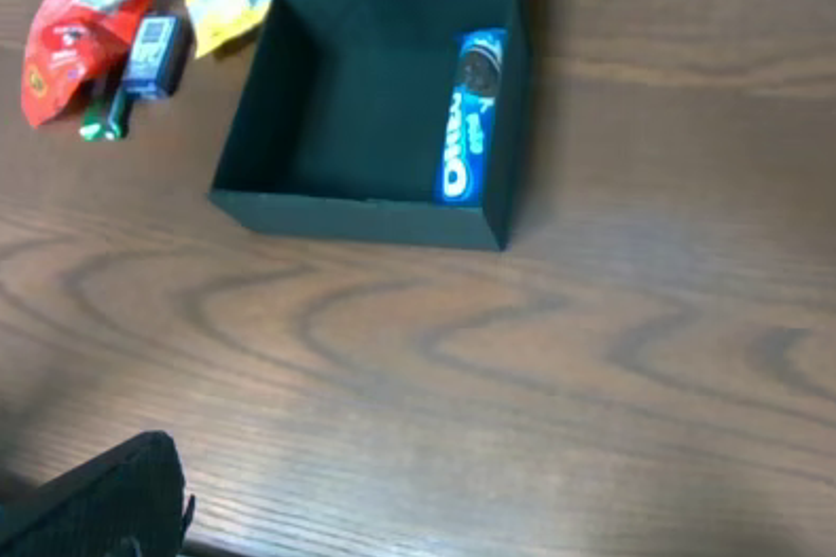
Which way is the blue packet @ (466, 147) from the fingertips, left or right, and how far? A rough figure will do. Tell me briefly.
Just about 3 centimetres to the left.
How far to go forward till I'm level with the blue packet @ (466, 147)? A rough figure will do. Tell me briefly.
That'd be 40 centimetres.
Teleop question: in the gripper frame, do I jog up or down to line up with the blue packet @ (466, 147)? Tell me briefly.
The gripper should go down.
